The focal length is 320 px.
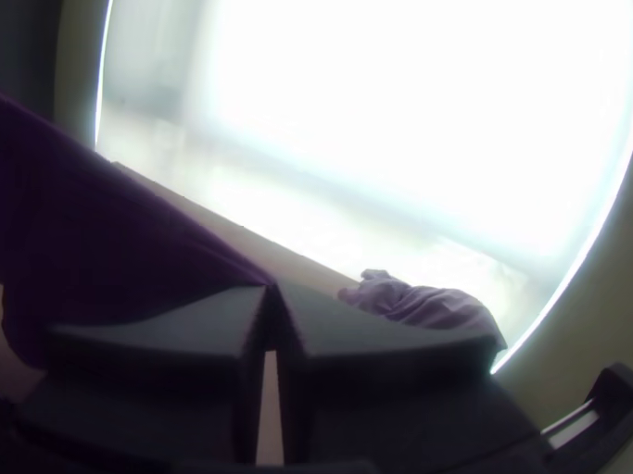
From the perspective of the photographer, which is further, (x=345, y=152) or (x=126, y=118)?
(x=126, y=118)

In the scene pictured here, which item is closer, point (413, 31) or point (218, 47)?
point (413, 31)

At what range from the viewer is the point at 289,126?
0.844 metres

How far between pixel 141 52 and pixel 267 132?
0.611 metres

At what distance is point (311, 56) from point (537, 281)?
910 mm

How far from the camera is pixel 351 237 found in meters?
0.922

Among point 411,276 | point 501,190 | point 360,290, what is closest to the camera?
point 360,290

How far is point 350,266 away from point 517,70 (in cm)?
67.0

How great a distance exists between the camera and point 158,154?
1.050 metres

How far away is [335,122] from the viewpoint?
79.8 centimetres

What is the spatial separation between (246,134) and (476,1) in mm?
757

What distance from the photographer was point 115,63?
0.942 metres

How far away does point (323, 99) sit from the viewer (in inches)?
30.67

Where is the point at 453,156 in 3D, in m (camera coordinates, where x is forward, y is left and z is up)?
(0.734, -0.351, 0.191)

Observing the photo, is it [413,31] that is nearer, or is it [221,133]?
[413,31]

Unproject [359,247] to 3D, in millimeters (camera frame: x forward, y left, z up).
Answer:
(928, -125, -32)

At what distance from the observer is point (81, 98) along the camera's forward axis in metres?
1.090

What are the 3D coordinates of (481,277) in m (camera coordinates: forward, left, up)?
(0.839, -0.484, -0.127)

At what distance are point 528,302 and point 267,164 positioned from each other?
0.920 meters

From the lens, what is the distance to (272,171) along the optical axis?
3.026 feet

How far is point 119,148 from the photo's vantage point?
1117 millimetres

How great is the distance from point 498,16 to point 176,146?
1.079 metres

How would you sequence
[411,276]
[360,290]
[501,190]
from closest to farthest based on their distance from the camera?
[360,290] < [501,190] < [411,276]
